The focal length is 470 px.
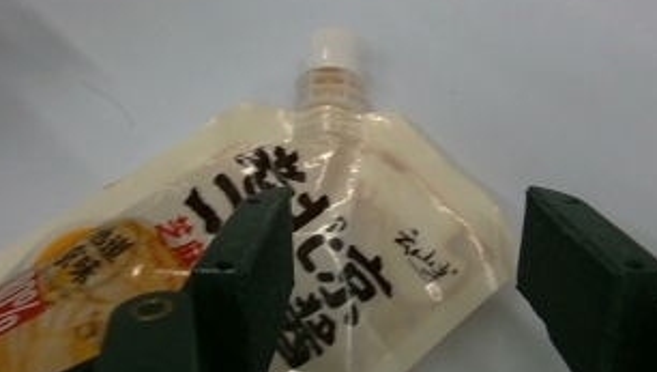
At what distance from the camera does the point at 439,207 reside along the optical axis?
0.386ft

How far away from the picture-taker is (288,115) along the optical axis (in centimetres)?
14.6

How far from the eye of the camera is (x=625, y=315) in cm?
6.4

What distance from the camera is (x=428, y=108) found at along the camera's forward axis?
14.7cm

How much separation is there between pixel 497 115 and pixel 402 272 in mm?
62

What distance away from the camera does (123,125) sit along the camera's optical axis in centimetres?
16.0

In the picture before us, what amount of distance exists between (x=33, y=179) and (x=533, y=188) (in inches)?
5.86

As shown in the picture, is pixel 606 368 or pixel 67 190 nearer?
pixel 606 368

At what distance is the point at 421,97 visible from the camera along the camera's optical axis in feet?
0.488

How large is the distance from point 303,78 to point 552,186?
0.080m

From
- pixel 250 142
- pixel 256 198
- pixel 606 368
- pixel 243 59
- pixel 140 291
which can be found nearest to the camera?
pixel 606 368

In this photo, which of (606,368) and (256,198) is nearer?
(606,368)

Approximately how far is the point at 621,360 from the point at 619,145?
8.7cm

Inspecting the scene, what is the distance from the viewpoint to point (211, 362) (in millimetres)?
71

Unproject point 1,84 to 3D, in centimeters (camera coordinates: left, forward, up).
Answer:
(11.6, 17.7, 3.6)

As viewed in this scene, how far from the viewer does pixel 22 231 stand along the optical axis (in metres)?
0.147

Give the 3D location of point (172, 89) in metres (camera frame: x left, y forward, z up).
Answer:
(0.053, 0.165, 0.033)

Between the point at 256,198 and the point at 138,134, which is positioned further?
the point at 138,134

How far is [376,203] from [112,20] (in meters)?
0.130

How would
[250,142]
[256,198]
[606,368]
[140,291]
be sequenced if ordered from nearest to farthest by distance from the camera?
[606,368] < [256,198] < [140,291] < [250,142]

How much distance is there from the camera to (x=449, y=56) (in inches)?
6.09

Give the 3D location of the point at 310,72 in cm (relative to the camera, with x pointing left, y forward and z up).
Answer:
(0.5, 14.1, 3.4)

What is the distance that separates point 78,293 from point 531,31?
156 millimetres
